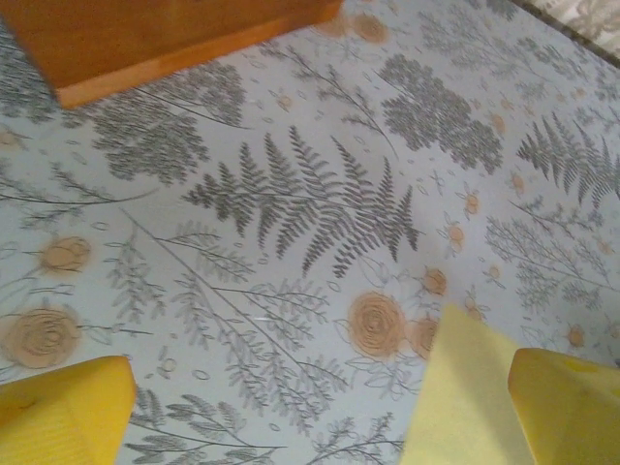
[INFO] left-right and up-down from the gripper's centerline to the paper at [466, 421] (centimetres; count left and up as positive): -10, -14
[INFO] the paper at [466, 421] camera distance (centimetres): 24
[INFO] end effector advance needed to reach the orange board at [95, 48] (centimetres): 16
[INFO] Cam view up-or-down from the gripper axis for the orange board: up
[INFO] left or right from the jaws to the orange board: left
